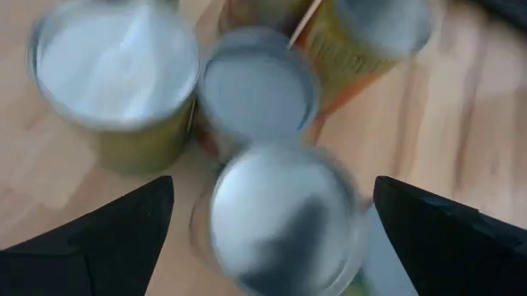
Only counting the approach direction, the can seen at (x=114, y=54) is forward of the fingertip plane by 0.026 m.
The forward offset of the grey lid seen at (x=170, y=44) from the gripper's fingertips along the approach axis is 0.037 m.
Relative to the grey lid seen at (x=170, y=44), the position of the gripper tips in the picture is lower.
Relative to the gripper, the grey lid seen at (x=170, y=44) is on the left.
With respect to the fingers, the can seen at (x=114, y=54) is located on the left.
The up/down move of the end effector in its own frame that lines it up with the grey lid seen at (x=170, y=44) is 0.049 m up.
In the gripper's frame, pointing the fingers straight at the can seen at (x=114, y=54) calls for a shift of 0.066 m left and 0.046 m up.
